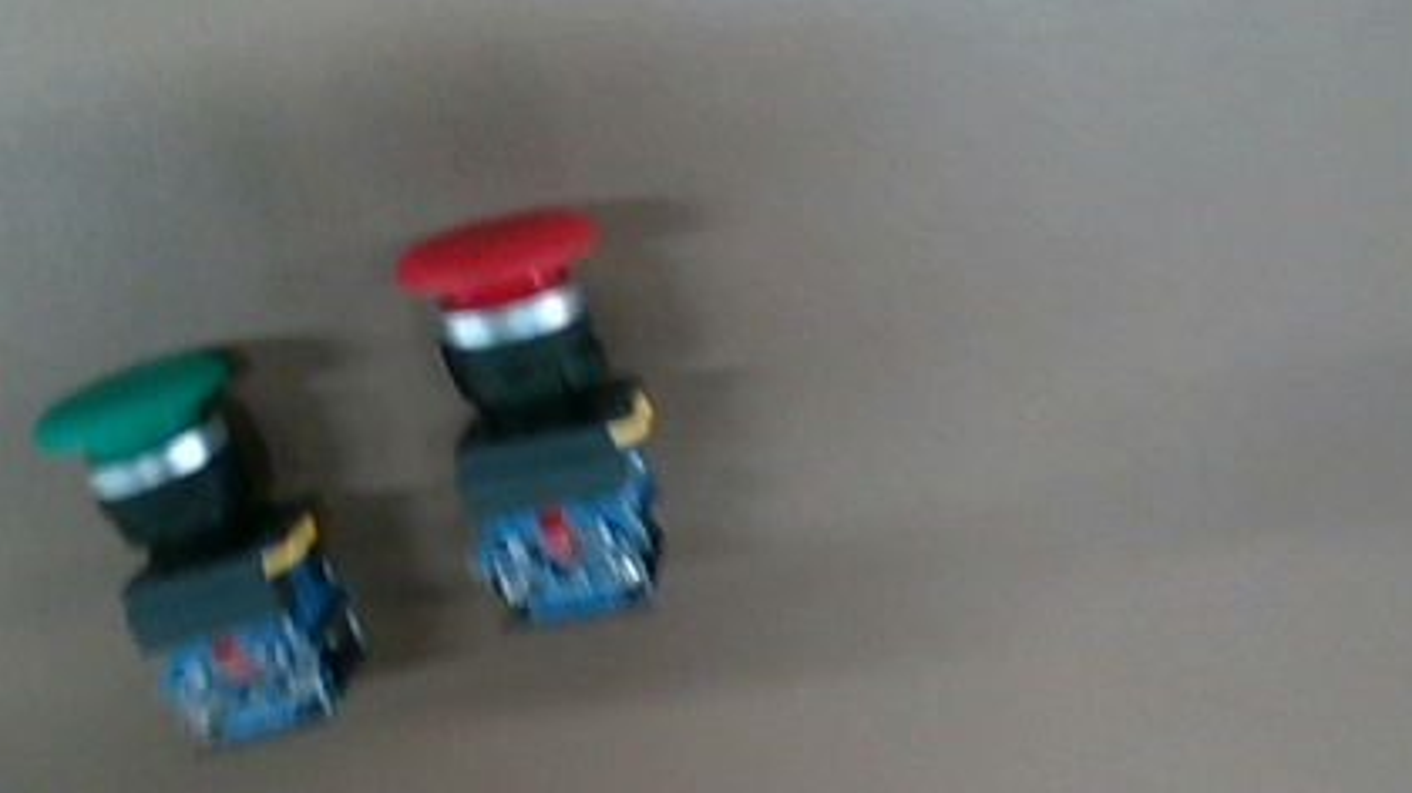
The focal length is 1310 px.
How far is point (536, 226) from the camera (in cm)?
25.2
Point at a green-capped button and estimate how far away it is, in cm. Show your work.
Position in the image: (139, 408)
Endpoints: (41, 448), (225, 374)
Size in pixels = √((225 - 41)² + (448 - 374)²) = 198 px
Physical size ≈ 3.7 cm
Distance = focal length · physical size / size in pixels = 1310 · 3.7 / 198 = 24.5 cm
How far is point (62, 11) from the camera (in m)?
0.250
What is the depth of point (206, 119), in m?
0.257
